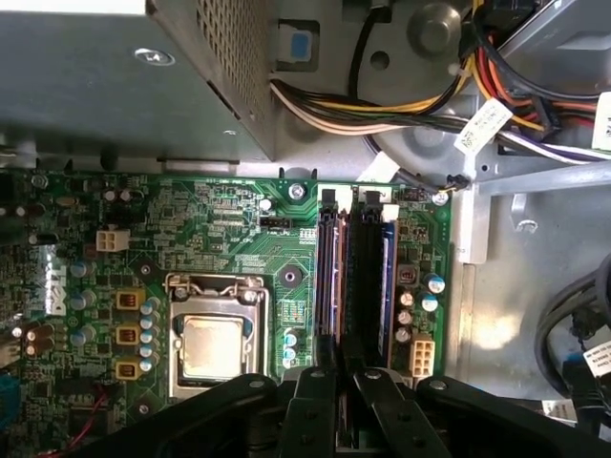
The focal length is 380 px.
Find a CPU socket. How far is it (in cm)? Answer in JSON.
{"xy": [220, 312], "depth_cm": 19.0}
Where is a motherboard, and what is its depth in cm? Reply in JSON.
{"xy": [151, 288], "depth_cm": 19.5}
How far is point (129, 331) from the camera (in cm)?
18.8
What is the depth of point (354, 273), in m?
0.176
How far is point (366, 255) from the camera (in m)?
0.168
